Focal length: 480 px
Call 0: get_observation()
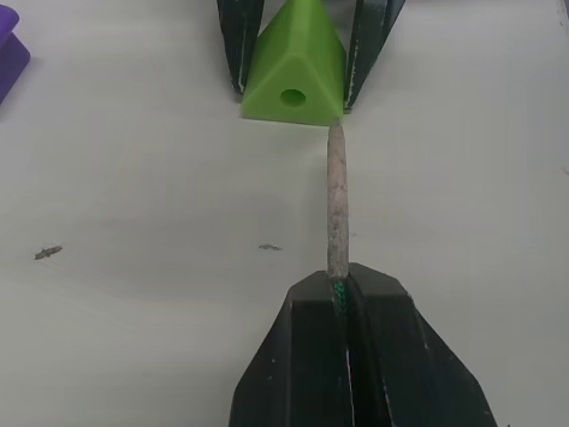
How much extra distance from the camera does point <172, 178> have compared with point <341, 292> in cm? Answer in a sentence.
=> Point <172, 178> is more remote from the camera than point <341, 292> by 5.5 cm.
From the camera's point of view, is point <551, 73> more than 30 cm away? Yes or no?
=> no
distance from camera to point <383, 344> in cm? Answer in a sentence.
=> The camera sees point <383, 344> at a depth of 6.5 cm.
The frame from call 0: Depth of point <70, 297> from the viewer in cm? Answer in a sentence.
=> The z-distance from the camera to point <70, 297> is 12.3 cm.
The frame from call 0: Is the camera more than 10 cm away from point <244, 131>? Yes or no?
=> yes
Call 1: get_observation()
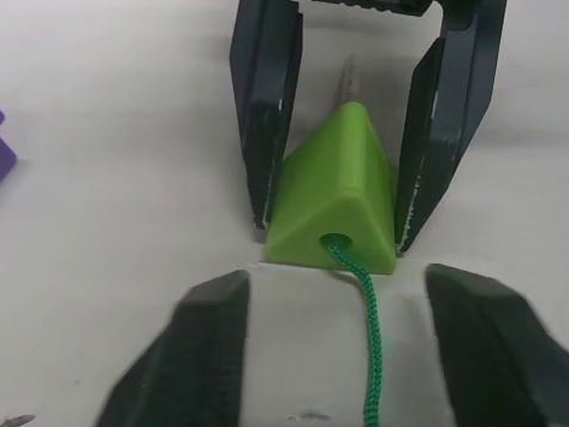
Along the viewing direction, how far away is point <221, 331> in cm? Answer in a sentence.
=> Looking through the camera, point <221, 331> is about 7.1 cm away.
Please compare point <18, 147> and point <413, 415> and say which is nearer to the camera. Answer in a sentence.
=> Comparing point <18, 147> with point <413, 415>, the nearer to the camera is point <413, 415>.
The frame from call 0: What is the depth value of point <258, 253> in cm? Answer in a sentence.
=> Looking through the camera, point <258, 253> is about 12.7 cm away.
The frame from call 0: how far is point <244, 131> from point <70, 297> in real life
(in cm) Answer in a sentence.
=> The actual distance between point <70, 297> and point <244, 131> is close to 6.9 cm.
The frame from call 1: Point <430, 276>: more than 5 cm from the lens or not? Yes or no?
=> yes
